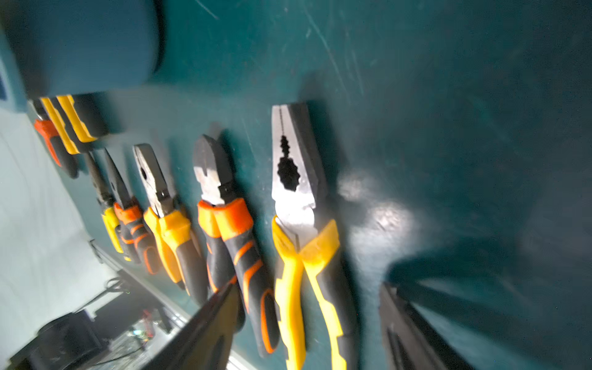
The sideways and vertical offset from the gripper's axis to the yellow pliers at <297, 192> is 0.003 meters left and 0.045 meters up.
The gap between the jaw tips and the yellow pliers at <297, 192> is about 0.047 meters.
